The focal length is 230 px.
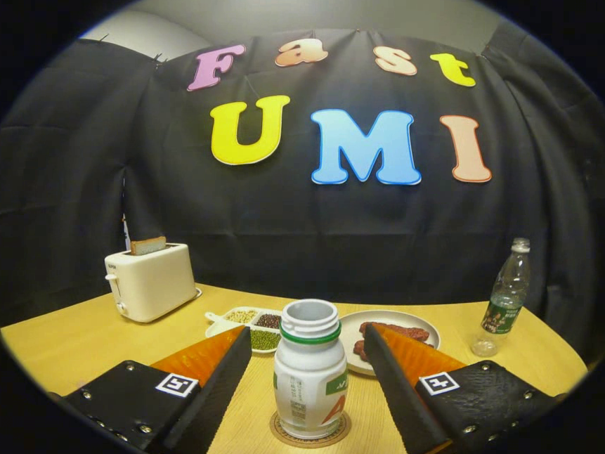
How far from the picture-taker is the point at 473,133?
1.741ft

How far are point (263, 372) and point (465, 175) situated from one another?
2.435 feet

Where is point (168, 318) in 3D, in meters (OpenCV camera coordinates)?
(-0.295, 0.223, 0.402)

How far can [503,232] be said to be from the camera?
518 mm

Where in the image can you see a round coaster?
[308, 436]

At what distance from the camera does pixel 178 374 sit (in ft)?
0.229

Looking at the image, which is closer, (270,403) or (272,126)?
(270,403)

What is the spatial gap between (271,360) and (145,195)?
904mm

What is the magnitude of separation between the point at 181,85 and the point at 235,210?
793mm

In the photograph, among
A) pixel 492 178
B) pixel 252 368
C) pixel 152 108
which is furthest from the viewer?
pixel 152 108

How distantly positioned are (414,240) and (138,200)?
3.467ft

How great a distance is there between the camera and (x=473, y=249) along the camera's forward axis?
55.4 centimetres

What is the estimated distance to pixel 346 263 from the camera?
64.5cm

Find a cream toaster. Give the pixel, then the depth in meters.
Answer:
[150, 281], 0.398 meters

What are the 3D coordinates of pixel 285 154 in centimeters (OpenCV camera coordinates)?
(-5.2, -25.4, 66.9)

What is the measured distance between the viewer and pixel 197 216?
74.9 cm

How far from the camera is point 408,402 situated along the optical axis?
0.056 metres

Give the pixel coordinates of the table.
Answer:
(81, 343)

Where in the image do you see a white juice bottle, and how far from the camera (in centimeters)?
(310, 374), 10.9 centimeters

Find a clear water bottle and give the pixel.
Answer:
(504, 296)

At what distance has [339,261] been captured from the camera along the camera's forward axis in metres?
0.649
